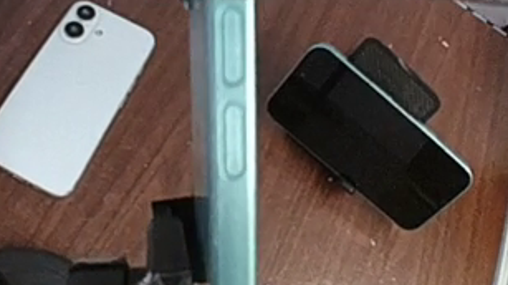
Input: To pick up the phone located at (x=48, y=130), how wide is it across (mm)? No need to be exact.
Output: 72
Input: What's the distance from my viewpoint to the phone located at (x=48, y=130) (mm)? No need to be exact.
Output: 361
